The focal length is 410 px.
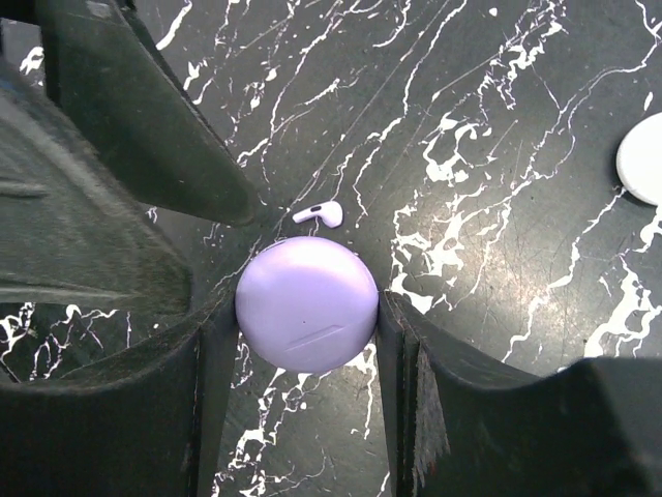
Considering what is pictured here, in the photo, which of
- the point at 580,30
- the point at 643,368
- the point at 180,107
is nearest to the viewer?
the point at 643,368

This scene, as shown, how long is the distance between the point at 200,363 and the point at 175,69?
0.271 metres

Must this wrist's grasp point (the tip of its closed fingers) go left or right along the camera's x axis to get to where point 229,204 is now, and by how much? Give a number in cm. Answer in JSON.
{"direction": "left", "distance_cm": 2.9}

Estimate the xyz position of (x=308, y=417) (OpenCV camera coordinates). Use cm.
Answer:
(-1.5, 10.5, 25.9)

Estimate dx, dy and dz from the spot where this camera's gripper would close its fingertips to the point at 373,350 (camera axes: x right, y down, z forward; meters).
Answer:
(0.034, 0.044, 0.102)

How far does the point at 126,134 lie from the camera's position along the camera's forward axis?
0.450ft

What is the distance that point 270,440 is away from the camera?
0.867ft

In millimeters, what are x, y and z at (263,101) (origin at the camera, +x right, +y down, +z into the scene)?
(-47, -104, 280)

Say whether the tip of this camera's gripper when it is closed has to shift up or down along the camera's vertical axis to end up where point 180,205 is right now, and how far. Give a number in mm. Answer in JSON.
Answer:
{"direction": "up", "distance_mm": 34}

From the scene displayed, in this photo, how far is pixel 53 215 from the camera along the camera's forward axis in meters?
0.081

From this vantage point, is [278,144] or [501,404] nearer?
[501,404]

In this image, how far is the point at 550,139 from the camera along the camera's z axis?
23.5 centimetres

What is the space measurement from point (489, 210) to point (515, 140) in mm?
44

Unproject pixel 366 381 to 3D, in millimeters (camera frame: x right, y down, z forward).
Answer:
(22, 80, 252)

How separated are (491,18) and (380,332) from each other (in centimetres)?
21.8

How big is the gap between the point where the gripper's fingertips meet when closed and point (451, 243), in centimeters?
12.6

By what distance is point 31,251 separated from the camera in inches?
3.28

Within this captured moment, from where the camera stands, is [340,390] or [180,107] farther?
[340,390]

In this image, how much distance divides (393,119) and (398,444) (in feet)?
0.658

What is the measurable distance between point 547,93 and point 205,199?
209 mm

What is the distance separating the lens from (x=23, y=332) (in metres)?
0.318

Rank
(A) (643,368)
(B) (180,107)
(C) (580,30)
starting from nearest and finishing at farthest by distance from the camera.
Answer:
1. (A) (643,368)
2. (B) (180,107)
3. (C) (580,30)

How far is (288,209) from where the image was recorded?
0.271 meters

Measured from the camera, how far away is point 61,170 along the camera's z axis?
78 mm

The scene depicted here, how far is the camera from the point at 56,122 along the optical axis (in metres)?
0.076

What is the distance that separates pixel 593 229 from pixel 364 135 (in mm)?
145

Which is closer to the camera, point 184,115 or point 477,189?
point 184,115
